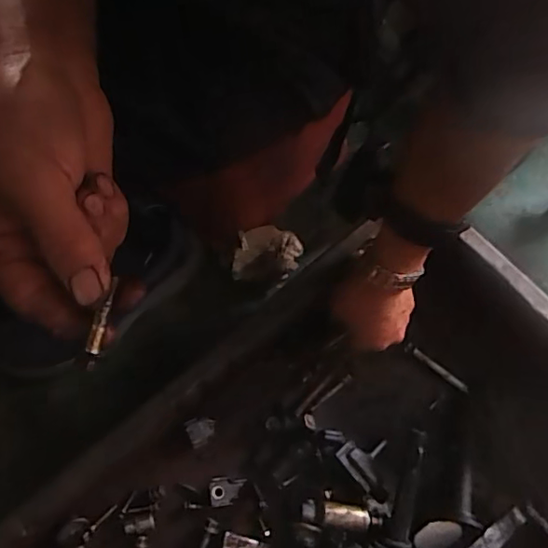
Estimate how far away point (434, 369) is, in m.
0.583
